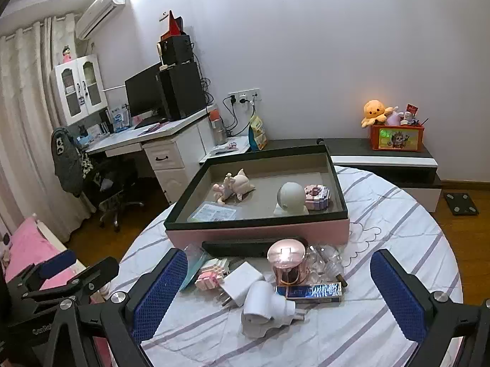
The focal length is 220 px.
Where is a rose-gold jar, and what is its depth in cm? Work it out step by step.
Position in the image: (286, 255)
Opposite edges: (270, 264), (304, 260)
Apparent size = √((304 - 270)² + (264 - 260)²) = 34 px
Actual size ≈ 3.8 cm
Distance from the camera = focal length × actual size / apparent size = 220 × 3.8 / 34 = 24.6 cm
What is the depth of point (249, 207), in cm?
40.4
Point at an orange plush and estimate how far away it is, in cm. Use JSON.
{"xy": [375, 111], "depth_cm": 112.1}
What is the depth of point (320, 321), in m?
0.209
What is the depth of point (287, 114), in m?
1.445
